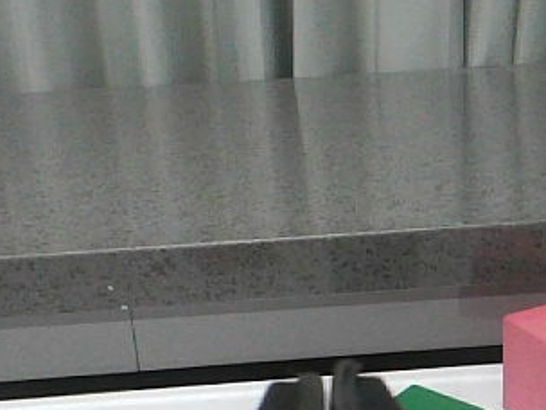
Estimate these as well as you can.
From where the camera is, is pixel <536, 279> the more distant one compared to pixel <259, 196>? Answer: No
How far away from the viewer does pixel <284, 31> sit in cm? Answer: 117.5 cm
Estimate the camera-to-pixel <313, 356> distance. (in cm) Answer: 57.3 cm
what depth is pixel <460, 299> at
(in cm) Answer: 54.9 cm
